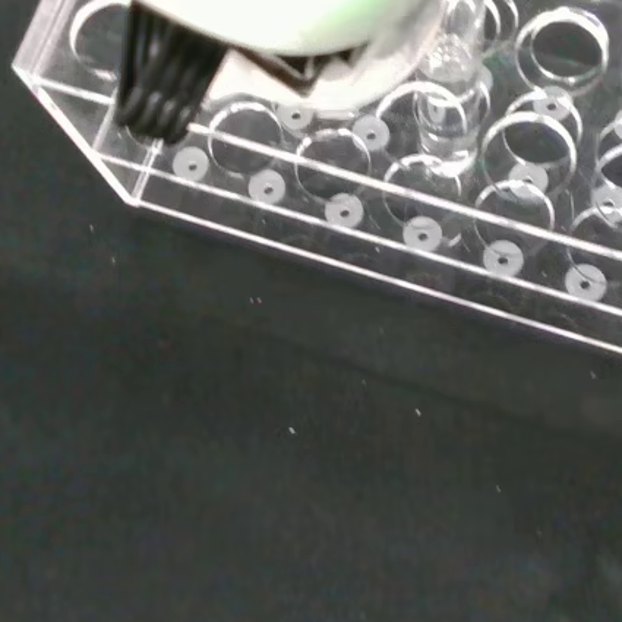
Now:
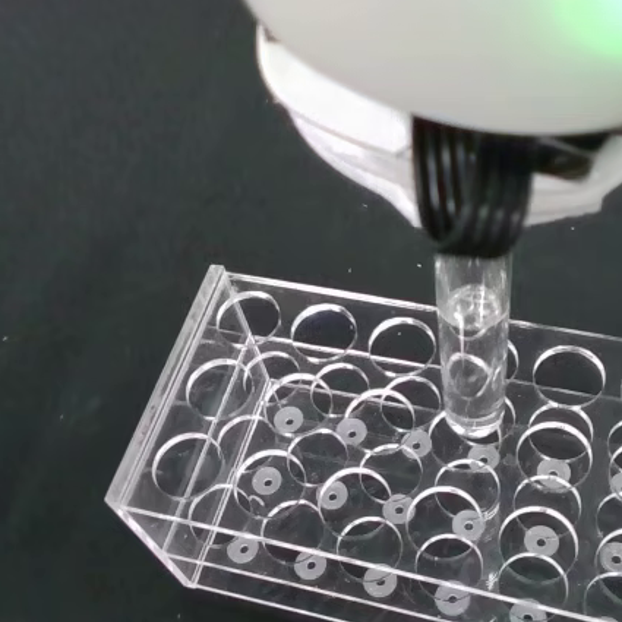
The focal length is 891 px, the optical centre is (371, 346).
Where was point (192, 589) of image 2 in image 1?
[134, 206]
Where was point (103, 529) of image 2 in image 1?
[31, 133]
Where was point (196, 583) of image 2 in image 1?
[139, 199]
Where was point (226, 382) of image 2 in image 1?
out of view
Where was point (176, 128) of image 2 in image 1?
out of view
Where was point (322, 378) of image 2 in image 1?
out of view
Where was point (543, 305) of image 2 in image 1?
out of view
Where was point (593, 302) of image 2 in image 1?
out of view
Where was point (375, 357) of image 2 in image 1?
out of view
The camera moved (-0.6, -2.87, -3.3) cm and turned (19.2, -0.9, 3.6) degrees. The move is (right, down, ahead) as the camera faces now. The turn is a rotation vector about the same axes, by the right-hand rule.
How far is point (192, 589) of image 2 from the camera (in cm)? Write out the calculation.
In image 1: (134, 206)
Lens distortion: small
Corrected for the turn = (134, 206) rotated by (-19.2, 0.9, -3.6) degrees = (149, 522)
Shift in y = 522 - 589 = -67 px
Pixels from centre = 522 - 346 = 176 px
Depth = (focal length * move down - pixels from centre * move ahead) / shift = (891 * (-2.87) - 176 * (-3.3)) / (-67) = (-2557.17 - (-580.8)) / (-67) = -1976.37 / (-67) = 29.5 cm
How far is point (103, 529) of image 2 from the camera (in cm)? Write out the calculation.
In image 1: (31, 133)
Lens distortion: small
Corrected for the turn = (31, 133) rotated by (-19.2, 0.9, -3.6) degrees = (50, 457)
Shift in y = 457 - 529 = -72 px
Pixels from centre = 457 - 346 = 111 px
Depth = (focal length * move down - pixels from centre * move ahead) / shift = (891 * (-2.87) - 111 * (-3.3)) / (-72) = (-2557.17 - (-366.3)) / (-72) = -2190.87 / (-72) = 30.4 cm
